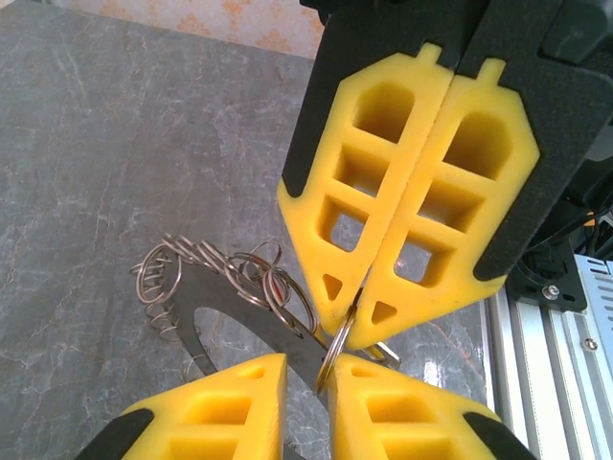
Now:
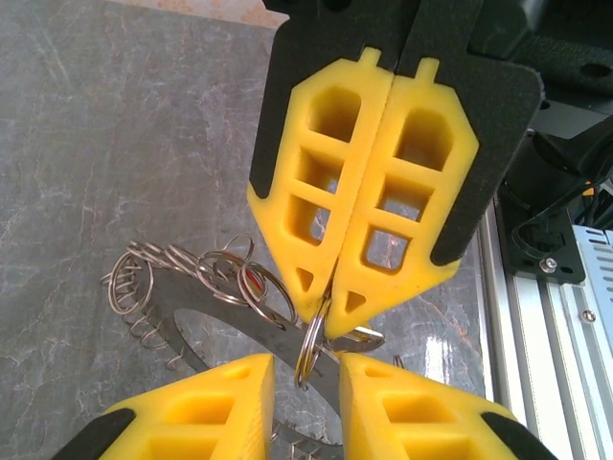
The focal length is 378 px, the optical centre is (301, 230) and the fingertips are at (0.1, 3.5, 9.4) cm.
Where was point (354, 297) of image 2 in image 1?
[383, 308]
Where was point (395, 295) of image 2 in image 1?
[430, 309]
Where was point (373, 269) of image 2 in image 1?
[407, 281]
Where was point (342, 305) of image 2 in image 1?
[369, 315]
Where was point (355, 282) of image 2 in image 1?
[387, 292]
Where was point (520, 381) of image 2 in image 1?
[523, 406]
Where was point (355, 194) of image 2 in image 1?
[398, 198]
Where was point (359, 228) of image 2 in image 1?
[398, 235]
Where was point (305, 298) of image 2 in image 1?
[330, 307]
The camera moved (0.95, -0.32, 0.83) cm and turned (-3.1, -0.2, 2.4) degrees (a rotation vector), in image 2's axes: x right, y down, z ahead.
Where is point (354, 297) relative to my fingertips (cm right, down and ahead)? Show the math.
In image 1: (383, 308)
Lens distortion: small
Corrected for the turn = (383, 308) rotated by (3.1, 0.2, -2.4) degrees = (386, 283)
Parallax in x = 386 - 354 = 32 px
Pixels from centre = 386 - 301 = 85 px
Depth = (focal length * move right - pixels from centre * move ahead) / parallax = (378 * 0.95 - 85 * 0.83) / 32 = (359.1 - 70.55) / 32 = 288.55 / 32 = 9.0 cm
Right of the camera = (x - centre x) * depth / focal length = (354 - 301) * 9.0 / 378 = 1.3 cm
Down from the camera = (y - centre y) * depth / focal length = (297 - 230) * 9.0 / 378 = 1.6 cm
From the fingertips = (right, down, depth) - fingertips = (1.3, 1.6, 9.0) - (0.1, 3.5, 9.4) = (1.2, -1.9, -0.4) cm
If I closed now, would that point be between the fingertips? no
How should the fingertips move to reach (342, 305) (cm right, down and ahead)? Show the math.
In image 1: (369, 315)
Lens distortion: small
Corrected for the turn = (369, 315) rotated by (3.1, 0.2, -2.4) degrees = (373, 291)
Parallax in x = 373 - 342 = 31 px
Pixels from centre = 373 - 301 = 72 px
Depth = (focal length * move right - pixels from centre * move ahead) / parallax = (378 * 0.95 - 72 * 0.83) / 31 = (359.1 - 59.76) / 31 = 299.34 / 31 = 9.7 cm
Right of the camera = (x - centre x) * depth / focal length = (342 - 301) * 9.7 / 378 = 1.1 cm
Down from the camera = (y - centre y) * depth / focal length = (305 - 230) * 9.7 / 378 = 1.9 cm
From the fingertips = (right, down, depth) - fingertips = (1.1, 1.9, 9.7) - (0.1, 3.5, 9.4) = (1.0, -1.6, 0.3) cm
If I closed now, would that point be between the fingertips? maybe
